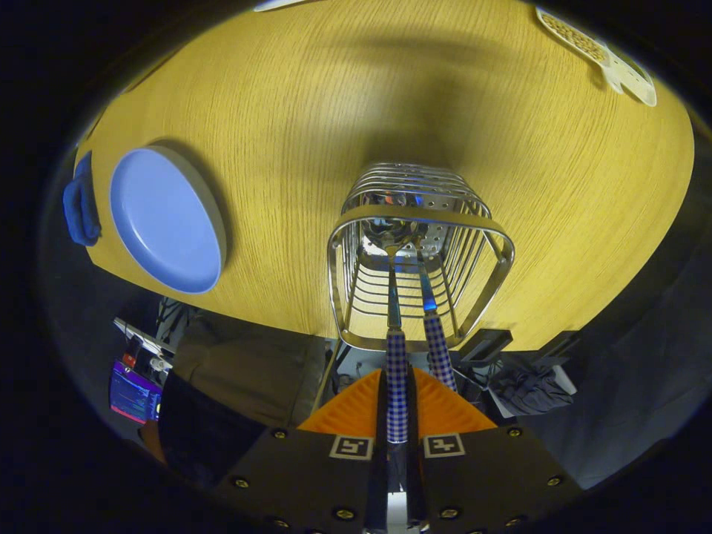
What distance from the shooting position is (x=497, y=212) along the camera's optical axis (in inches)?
6.87

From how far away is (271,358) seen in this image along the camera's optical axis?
0.39 meters

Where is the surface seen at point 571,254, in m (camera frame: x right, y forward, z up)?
(0.226, 0.184, 0.019)

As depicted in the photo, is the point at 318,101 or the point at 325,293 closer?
the point at 318,101

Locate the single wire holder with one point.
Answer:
(420, 259)

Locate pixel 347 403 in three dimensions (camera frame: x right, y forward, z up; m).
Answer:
(-0.007, 0.096, -0.072)

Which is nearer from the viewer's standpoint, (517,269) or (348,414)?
(348,414)

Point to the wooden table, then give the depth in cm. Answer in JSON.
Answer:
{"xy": [549, 185], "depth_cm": 14.5}

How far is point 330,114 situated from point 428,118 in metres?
0.07

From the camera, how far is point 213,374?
1.051 ft

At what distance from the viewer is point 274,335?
43.2 cm

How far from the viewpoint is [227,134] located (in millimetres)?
158

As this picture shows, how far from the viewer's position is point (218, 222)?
20.1 cm

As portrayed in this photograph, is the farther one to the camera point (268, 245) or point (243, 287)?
point (243, 287)

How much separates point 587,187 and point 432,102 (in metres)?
0.16

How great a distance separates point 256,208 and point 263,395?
31.5 centimetres

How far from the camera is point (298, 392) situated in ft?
1.13

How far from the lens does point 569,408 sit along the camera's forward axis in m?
0.37

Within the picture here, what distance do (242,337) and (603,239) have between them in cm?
57.6
